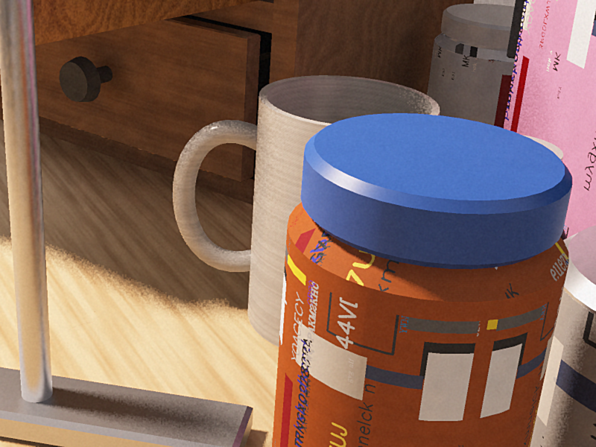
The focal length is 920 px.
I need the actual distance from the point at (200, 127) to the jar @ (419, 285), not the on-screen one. 37.4 cm.
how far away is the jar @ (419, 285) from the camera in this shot 18.4 cm.
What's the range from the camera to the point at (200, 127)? 54.2 cm.
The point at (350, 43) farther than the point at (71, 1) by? 15.5 cm.
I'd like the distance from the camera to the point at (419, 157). 19.9 cm.
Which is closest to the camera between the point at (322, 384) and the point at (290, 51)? The point at (322, 384).
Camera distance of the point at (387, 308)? 18.6 cm.
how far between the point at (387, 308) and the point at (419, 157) 3.5 cm.
